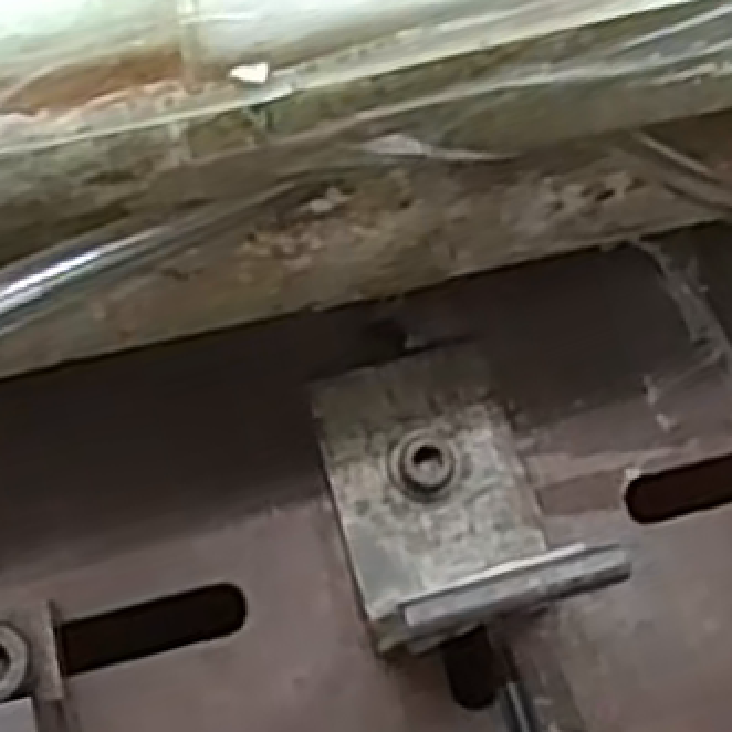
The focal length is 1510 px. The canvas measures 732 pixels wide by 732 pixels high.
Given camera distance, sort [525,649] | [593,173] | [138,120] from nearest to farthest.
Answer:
[138,120] → [525,649] → [593,173]

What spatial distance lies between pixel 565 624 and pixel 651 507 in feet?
0.089

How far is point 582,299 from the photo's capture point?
292 millimetres

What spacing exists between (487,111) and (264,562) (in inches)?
3.83

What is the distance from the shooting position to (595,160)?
0.313m

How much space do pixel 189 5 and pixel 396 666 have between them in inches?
5.08

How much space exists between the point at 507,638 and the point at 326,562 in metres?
0.035

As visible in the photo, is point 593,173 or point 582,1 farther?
point 593,173

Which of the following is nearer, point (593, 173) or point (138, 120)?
point (138, 120)

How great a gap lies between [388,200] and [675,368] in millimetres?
67

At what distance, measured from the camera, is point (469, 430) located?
0.913ft

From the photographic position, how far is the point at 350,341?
0.284 m

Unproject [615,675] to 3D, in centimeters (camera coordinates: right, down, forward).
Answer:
(4.5, 5.5, 27.7)

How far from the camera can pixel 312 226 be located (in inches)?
11.98

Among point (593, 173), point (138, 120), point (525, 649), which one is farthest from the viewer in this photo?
point (593, 173)

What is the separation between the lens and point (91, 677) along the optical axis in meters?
0.266

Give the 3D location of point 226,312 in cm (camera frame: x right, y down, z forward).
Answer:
(-2.8, -1.1, 30.0)

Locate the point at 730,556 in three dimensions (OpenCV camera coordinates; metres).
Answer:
(0.068, 0.035, 0.284)

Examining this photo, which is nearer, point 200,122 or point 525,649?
point 200,122

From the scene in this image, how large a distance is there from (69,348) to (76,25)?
0.109 metres

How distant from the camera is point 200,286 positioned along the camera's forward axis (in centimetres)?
30.0

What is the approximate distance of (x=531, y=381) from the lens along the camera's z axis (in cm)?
28.7

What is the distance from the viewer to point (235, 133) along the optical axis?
0.210 meters
